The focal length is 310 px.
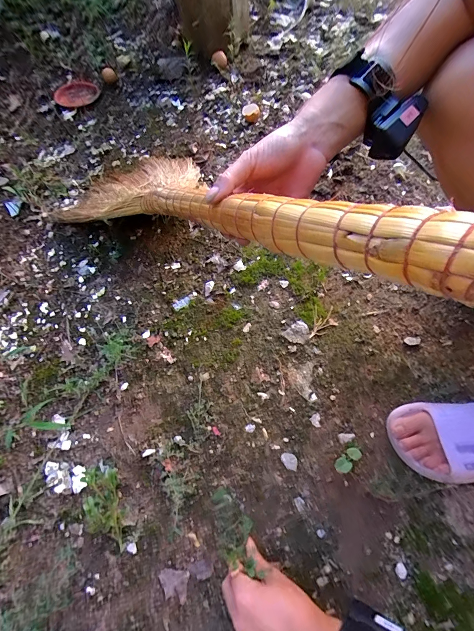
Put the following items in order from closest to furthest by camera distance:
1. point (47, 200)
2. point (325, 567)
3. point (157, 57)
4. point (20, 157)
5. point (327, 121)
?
point (327, 121) → point (325, 567) → point (47, 200) → point (20, 157) → point (157, 57)

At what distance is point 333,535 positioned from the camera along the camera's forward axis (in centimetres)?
43.7

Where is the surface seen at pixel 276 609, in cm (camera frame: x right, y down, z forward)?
(4.1, 31.3, 32.4)

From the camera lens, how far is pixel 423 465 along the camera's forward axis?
452 millimetres

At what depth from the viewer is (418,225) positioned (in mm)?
140

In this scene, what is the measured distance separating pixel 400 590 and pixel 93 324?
25.04 inches

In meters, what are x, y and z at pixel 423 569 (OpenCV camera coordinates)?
(0.253, 0.345, 0.415)

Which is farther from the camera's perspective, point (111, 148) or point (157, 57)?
point (157, 57)

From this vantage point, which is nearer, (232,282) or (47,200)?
(232,282)

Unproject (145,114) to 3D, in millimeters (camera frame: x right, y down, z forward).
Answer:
(-276, -607, 924)

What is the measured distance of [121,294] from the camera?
63.2 centimetres

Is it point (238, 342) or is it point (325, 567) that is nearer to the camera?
point (325, 567)

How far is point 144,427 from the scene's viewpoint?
506mm

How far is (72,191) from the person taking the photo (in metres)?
0.767

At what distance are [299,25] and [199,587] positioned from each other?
1.681 m

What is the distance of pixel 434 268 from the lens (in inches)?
5.14

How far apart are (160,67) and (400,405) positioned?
1268 millimetres

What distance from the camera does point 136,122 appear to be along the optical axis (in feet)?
2.968

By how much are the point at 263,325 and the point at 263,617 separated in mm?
403

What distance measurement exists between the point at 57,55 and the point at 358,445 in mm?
1373

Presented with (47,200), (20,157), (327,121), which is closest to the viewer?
(327,121)

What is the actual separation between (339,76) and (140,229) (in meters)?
0.513

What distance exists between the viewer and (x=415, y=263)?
0.138m
